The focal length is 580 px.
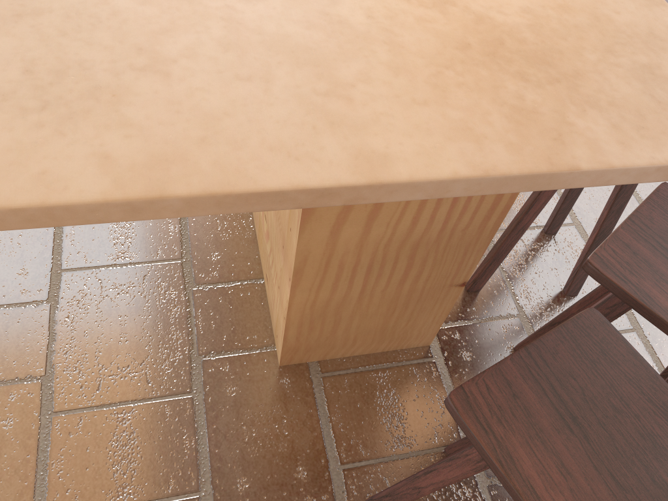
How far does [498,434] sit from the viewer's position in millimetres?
967

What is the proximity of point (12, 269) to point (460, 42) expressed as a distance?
173 cm

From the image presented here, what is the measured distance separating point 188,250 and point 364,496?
3.43 ft

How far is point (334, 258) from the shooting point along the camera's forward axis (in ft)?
4.79

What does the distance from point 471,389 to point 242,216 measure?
4.70ft

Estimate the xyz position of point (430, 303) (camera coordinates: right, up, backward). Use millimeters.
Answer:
(297, -161, -1772)

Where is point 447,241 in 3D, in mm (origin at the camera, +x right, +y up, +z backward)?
(296, 25, -1506)

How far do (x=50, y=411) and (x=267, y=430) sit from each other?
0.64 metres

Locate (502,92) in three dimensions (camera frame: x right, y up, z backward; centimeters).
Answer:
(25, 24, -86)

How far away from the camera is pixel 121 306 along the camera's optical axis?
1958 millimetres

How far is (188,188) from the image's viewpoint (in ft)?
2.18

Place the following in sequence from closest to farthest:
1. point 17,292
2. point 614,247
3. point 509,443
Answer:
point 509,443
point 614,247
point 17,292

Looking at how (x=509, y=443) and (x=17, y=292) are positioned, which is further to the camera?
(x=17, y=292)

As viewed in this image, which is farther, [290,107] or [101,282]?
[101,282]

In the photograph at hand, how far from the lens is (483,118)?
818mm

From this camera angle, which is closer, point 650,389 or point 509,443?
point 509,443

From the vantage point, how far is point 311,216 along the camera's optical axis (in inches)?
51.2

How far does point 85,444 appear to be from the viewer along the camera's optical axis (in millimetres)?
1678

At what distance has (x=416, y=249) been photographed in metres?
1.51

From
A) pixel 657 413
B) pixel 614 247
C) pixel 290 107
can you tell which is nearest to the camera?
pixel 290 107

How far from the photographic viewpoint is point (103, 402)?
69.2 inches

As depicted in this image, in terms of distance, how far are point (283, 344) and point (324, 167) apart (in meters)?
1.15

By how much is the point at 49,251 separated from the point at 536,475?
177cm
